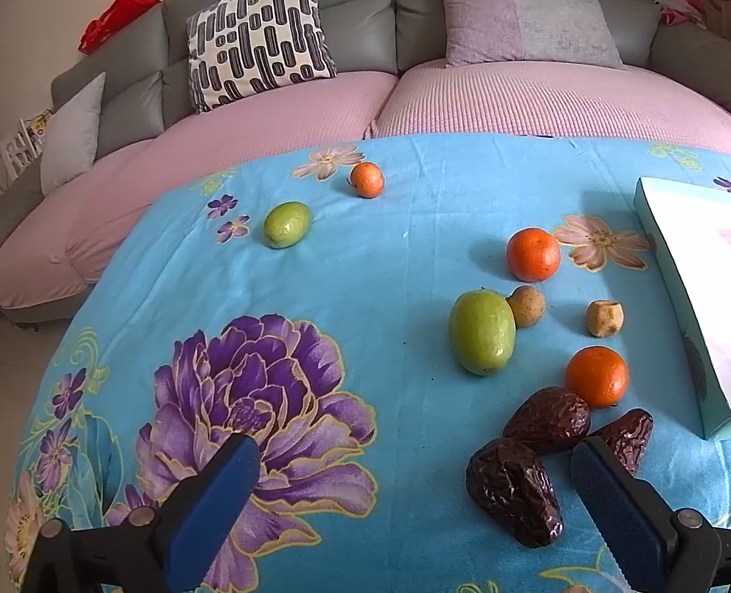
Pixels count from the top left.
Could you figure out which of pixel (251, 551) and pixel (643, 88) is farther away?
=> pixel (643, 88)
How far away does pixel (265, 94) sit from the point where this was shot?
=> around 79.1 centimetres
Please give distance of pixel (643, 88) from pixel (195, 213).
=> around 78.0 centimetres
